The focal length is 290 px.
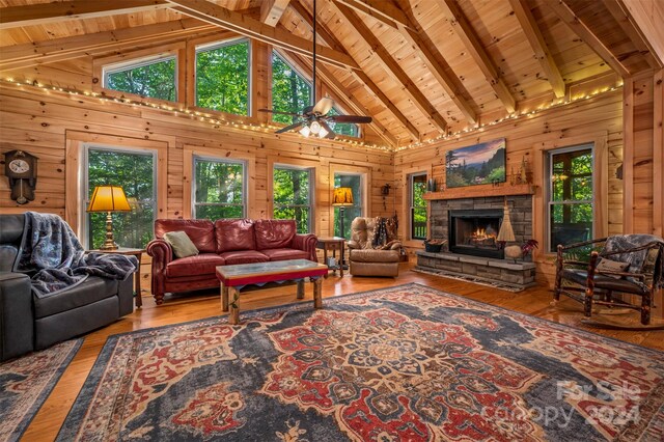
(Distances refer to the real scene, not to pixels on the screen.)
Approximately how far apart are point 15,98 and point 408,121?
6.14 m

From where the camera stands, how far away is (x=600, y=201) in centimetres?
382

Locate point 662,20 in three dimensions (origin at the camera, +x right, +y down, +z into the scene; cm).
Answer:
(331, -201, 286)

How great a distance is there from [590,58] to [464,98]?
1692 millimetres

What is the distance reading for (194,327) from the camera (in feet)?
8.74

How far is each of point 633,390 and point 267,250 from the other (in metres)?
4.05

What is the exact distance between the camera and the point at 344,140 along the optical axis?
6184 mm

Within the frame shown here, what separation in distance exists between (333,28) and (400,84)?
1.51 metres

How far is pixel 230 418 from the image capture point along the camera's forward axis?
4.83 ft

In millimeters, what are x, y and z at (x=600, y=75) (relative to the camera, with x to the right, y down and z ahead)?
(3552, -1931, 3777)

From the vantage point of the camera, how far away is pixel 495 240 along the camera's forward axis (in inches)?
196

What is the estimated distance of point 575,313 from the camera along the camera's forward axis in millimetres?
3053

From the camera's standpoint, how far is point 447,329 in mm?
2602

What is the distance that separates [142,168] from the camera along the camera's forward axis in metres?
4.39

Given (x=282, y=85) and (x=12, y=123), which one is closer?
(x=12, y=123)

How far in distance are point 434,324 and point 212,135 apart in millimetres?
4370

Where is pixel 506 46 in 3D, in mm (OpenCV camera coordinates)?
(2478, -2478, 4043)

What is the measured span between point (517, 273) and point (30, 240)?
577cm

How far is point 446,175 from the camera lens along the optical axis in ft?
18.7

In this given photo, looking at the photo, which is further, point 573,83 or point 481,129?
point 481,129

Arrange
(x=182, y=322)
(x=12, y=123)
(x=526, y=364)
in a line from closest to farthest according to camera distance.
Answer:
(x=526, y=364) → (x=182, y=322) → (x=12, y=123)

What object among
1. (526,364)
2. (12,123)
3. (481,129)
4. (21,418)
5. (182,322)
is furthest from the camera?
(481,129)

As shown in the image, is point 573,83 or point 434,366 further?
point 573,83
